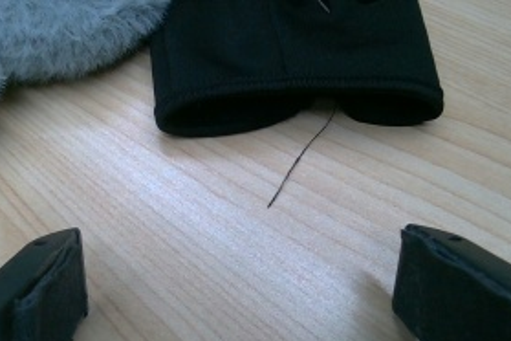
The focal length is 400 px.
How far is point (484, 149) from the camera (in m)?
0.13
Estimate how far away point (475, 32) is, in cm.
15.6
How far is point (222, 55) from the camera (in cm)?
12.4
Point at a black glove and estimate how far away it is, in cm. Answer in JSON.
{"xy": [292, 63], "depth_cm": 12.0}
